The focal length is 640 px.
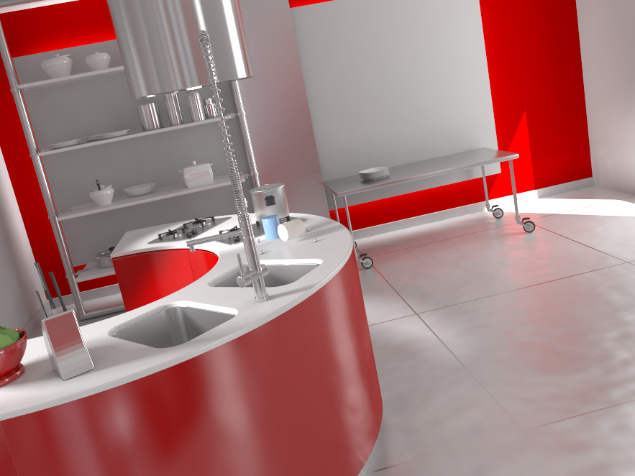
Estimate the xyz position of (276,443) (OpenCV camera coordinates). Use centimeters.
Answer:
(-13, 67, 210)

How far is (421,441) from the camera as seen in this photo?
2749 mm

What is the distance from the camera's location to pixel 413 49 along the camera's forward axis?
566cm

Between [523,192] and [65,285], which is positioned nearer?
[65,285]

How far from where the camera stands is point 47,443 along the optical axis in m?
1.76

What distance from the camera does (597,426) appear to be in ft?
8.57

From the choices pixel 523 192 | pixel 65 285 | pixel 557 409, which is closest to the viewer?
pixel 557 409

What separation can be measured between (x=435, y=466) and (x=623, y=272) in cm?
229

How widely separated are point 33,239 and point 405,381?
4.01m

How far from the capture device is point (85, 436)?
1784 mm

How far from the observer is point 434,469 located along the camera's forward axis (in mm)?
2552

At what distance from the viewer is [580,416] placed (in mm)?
2696

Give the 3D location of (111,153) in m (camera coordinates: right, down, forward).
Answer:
(-1.76, -0.72, 5.47)

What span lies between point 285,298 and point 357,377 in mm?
551

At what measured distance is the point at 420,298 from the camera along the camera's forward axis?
172 inches

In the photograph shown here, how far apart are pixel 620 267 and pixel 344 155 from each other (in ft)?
8.33

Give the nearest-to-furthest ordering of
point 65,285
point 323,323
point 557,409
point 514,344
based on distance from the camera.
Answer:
point 323,323
point 557,409
point 514,344
point 65,285

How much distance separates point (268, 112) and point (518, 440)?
3.69 meters

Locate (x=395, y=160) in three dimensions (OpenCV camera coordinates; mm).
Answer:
(722, -712, 5851)

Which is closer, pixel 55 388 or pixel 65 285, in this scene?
pixel 55 388

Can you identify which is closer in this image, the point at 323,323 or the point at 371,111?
the point at 323,323

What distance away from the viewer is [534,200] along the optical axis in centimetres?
637

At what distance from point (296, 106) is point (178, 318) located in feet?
11.4
